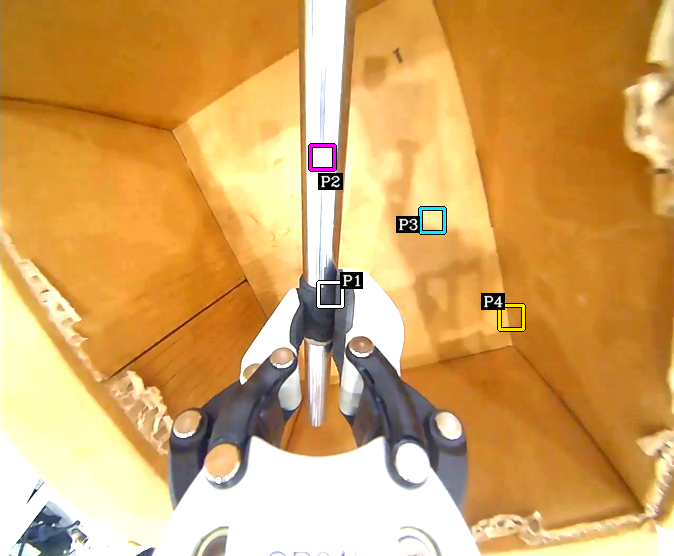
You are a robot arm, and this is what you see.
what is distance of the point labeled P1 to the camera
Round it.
11 cm
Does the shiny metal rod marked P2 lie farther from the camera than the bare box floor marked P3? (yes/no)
no
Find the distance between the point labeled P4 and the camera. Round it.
21 cm
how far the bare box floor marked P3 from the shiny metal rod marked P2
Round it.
15 cm
